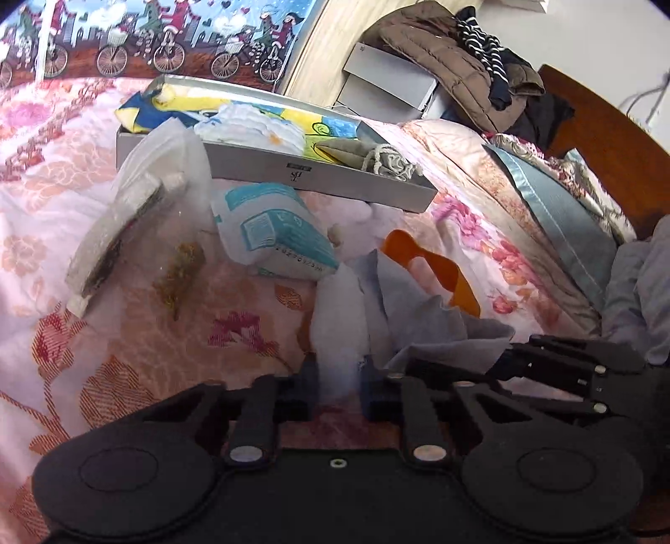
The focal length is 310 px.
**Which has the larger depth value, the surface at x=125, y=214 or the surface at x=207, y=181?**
Between the surface at x=125, y=214 and the surface at x=207, y=181, the greater distance from the camera belongs to the surface at x=207, y=181.

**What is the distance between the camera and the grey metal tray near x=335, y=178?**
The grey metal tray near x=335, y=178 lies at roughly 300 mm from the camera.

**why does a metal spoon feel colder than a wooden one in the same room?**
Metal conducts heat away from your hand faster than wood does.

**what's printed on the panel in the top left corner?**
It's a colourful illustration of people riding bicycles.

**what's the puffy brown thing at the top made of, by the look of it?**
It looks like quilted, padded fabric.

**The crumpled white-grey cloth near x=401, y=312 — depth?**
The crumpled white-grey cloth near x=401, y=312 sits 184 mm from the camera.

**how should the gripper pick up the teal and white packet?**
Gentle squeeze, don't crush it

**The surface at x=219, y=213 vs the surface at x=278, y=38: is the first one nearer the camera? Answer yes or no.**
yes

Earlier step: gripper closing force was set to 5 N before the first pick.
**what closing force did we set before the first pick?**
5 N

